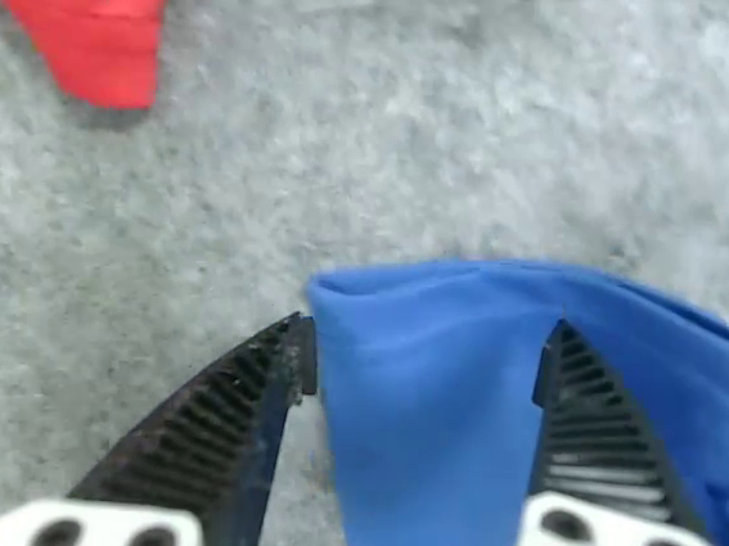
I'm trying to tell which is farther from the camera, the spot at (576, 49) or the spot at (615, 392).
the spot at (576, 49)
What's the length of the vector from the spot at (49, 230) to the spot at (576, 49)? Answer in cm.
12 cm
How far into the scene is the spot at (49, 230), counting from the camera? Answer in cm.
13 cm
Looking at this photo, what's the depth of the spot at (571, 181)? Answer in cm.
14 cm
How far is the spot at (130, 368) from where the picture was taken? Answer in cm.
15 cm
In this picture, how far from the camera is the spot at (520, 298)? Answer in cm.
13 cm
Let me know the depth of the spot at (520, 12). Answer in cm.
12 cm
